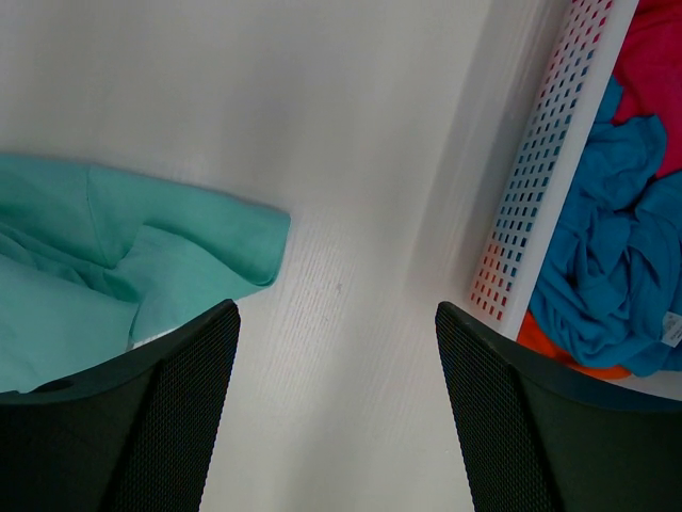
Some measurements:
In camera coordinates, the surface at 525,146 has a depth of 0.33 m.
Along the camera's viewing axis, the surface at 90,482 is 0.06 m out.
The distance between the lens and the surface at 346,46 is 0.30 m.
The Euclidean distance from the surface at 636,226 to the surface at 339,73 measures 0.25 m.
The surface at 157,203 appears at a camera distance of 0.29 m.
